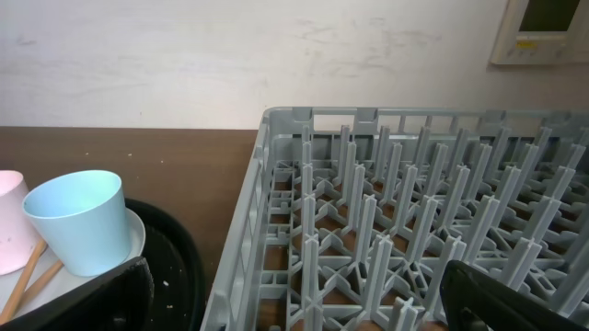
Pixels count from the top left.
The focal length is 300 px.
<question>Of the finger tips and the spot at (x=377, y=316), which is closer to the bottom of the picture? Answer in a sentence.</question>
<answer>The spot at (x=377, y=316) is nearer the bottom of the picture than the finger tips.</answer>
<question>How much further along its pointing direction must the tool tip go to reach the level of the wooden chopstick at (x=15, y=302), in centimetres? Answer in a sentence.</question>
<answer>Along where the gripper points, the separation between its tips and the wooden chopstick at (x=15, y=302) is 10.1 cm.</answer>
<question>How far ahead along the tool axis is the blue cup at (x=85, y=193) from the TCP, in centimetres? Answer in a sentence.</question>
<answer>For the fingertips to be even with the blue cup at (x=85, y=193), the arm must advance 19.0 cm.</answer>
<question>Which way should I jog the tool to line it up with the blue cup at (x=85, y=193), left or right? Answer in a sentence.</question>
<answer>Compared with the jaws, the blue cup at (x=85, y=193) is off to the left.</answer>
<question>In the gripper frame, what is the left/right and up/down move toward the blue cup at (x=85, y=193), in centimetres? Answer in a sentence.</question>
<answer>Aligning the claw with the blue cup at (x=85, y=193) in the gripper's frame takes 21.3 cm left and 8.2 cm down.</answer>
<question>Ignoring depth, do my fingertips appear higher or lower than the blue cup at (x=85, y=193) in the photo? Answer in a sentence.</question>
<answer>The fingertips are lower in the photo.</answer>
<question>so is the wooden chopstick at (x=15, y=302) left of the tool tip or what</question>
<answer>yes</answer>
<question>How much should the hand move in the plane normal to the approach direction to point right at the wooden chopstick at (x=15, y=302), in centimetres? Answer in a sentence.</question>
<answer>To line the gripper up with the wooden chopstick at (x=15, y=302) in its own frame, it should move 22.8 cm left and 13.3 cm down.</answer>
